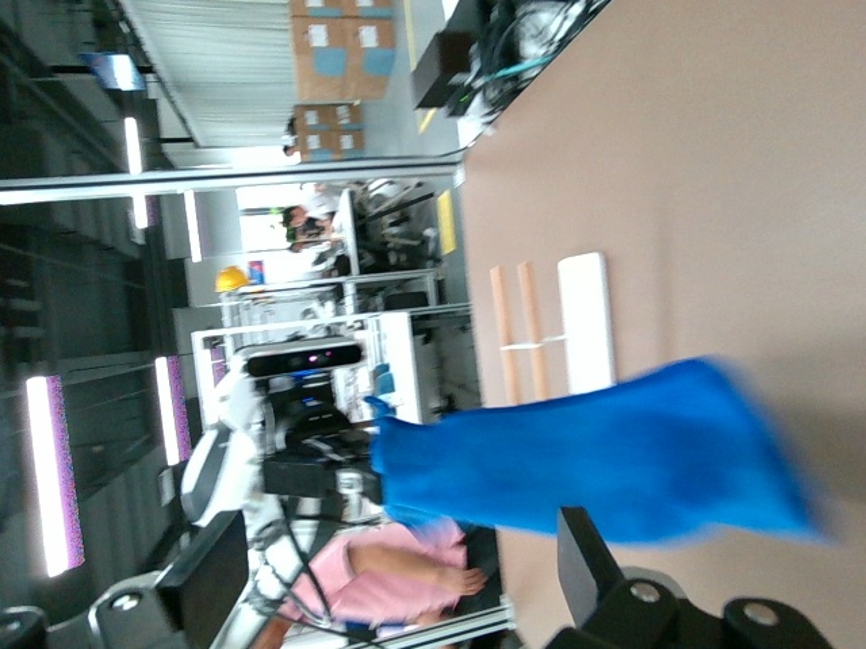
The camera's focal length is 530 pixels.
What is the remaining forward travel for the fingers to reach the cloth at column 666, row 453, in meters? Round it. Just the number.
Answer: 0.18
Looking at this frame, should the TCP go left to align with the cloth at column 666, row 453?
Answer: nope
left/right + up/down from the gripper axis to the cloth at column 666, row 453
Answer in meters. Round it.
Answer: right 0.17, down 0.05
